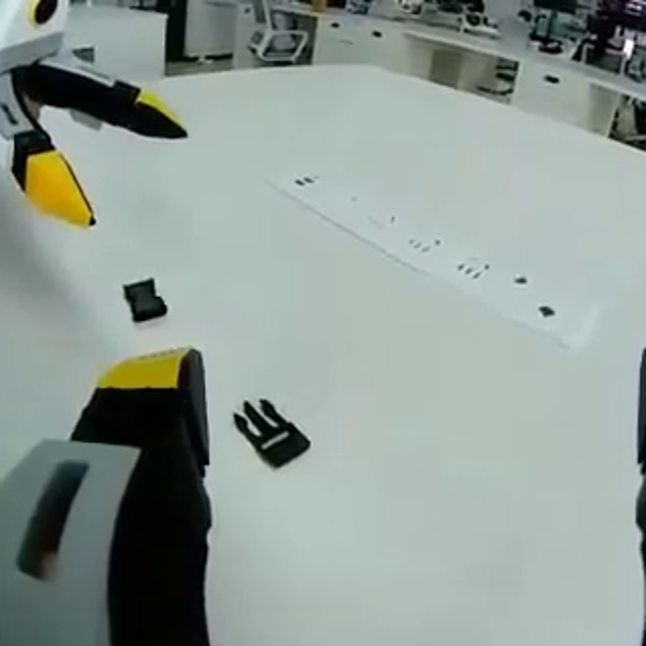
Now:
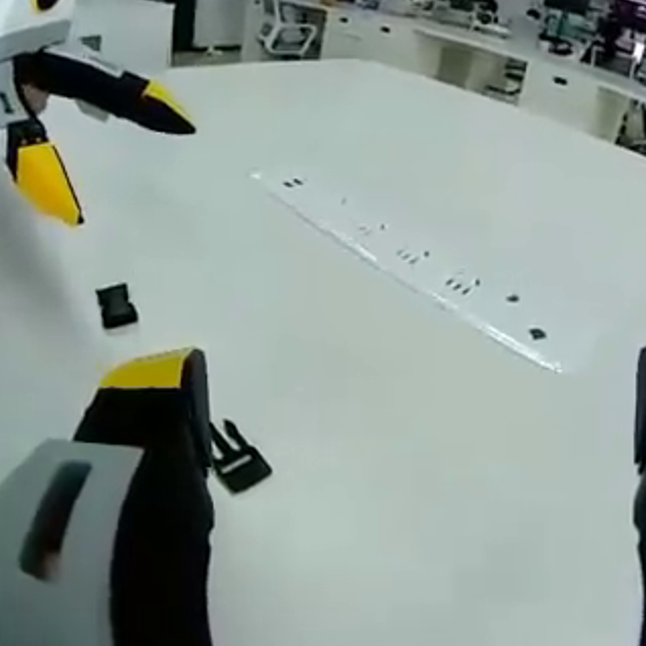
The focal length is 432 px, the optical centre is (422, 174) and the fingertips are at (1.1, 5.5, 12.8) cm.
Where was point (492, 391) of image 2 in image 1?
[508, 364]
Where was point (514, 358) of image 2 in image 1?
[526, 336]
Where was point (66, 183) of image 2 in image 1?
[76, 188]
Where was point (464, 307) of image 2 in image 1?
[475, 290]
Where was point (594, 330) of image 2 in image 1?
[597, 308]
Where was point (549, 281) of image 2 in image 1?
[553, 265]
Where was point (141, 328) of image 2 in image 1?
[166, 321]
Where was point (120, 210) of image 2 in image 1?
[137, 211]
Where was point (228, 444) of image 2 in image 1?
[266, 422]
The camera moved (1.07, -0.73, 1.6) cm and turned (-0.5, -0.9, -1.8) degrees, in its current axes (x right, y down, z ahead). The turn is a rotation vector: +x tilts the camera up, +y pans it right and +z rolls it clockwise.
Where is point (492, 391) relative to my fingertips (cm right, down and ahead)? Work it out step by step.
In image 1: (508, 364)
Lens distortion: too large to triangulate
Depth ~ 19.4 cm
Right of the camera ~ 3.5 cm
Down from the camera ~ 10.8 cm
From the fingertips = (right, down, depth) - fingertips = (3.5, 10.8, 19.4) - (1.1, 5.5, 12.8) = (2.4, 5.3, 6.6) cm
Between the fingers? no
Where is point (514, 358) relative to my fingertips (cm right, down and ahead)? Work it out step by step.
In image 1: (526, 336)
Lens distortion: too large to triangulate
Depth ~ 21.8 cm
Right of the camera ~ 5.1 cm
Down from the camera ~ 10.1 cm
From the fingertips = (right, down, depth) - fingertips = (5.1, 10.1, 21.8) - (1.1, 5.5, 12.8) = (4.0, 4.6, 9.0) cm
Between the fingers? no
